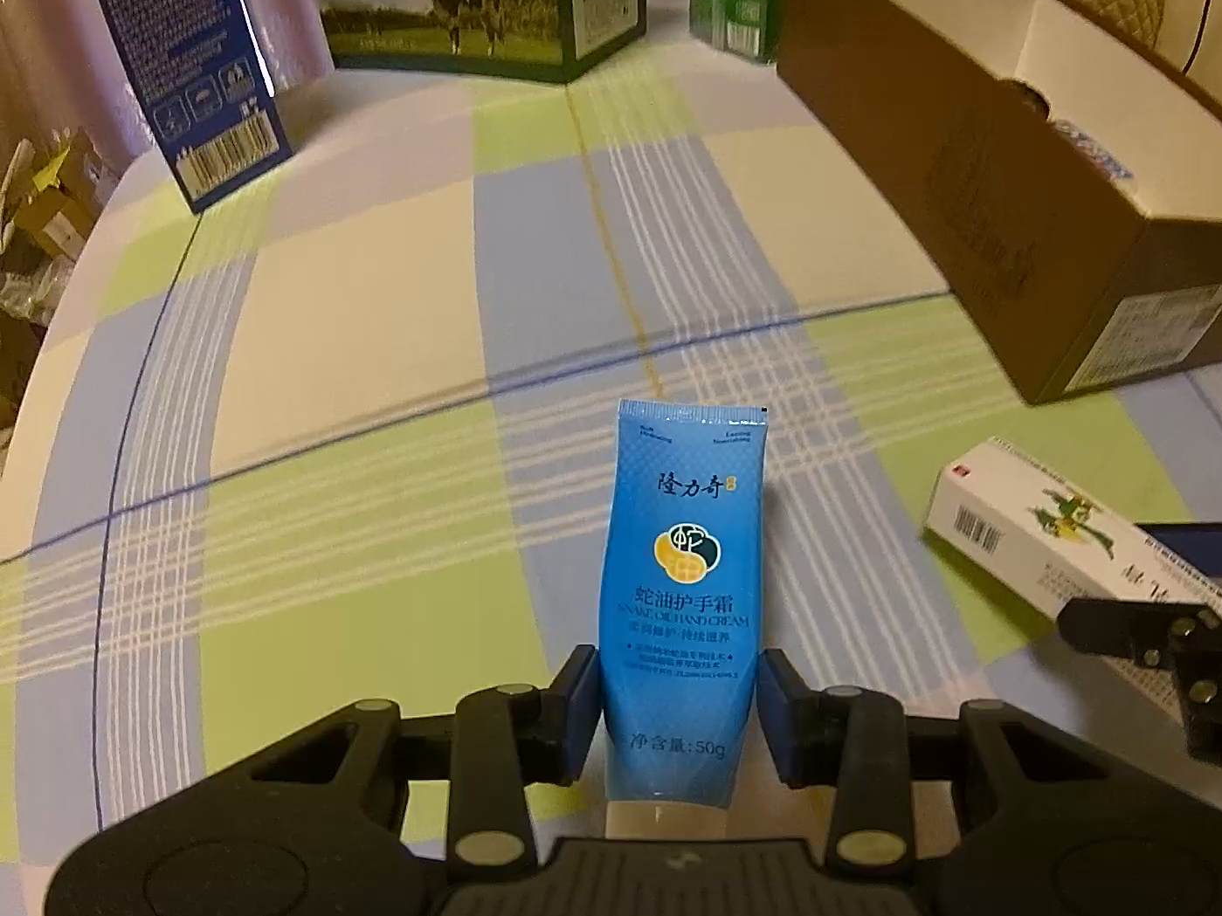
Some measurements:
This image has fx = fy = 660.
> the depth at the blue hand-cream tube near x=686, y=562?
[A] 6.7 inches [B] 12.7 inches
A
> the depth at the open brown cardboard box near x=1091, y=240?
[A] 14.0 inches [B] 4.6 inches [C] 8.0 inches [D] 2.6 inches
C
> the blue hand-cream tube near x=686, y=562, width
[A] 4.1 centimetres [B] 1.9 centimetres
A
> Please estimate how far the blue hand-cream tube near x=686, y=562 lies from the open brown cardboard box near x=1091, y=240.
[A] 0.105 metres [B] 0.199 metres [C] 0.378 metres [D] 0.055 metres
B
